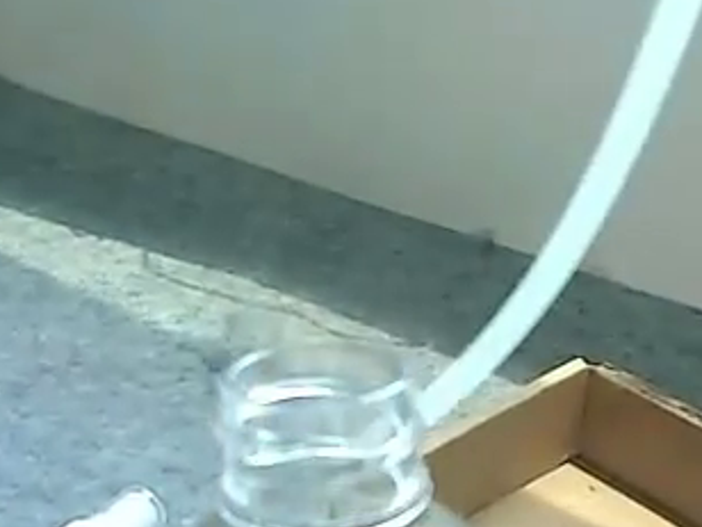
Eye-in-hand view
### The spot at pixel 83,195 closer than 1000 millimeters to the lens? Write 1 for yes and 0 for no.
1

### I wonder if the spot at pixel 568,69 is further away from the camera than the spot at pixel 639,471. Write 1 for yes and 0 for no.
1

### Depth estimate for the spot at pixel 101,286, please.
around 481 millimeters

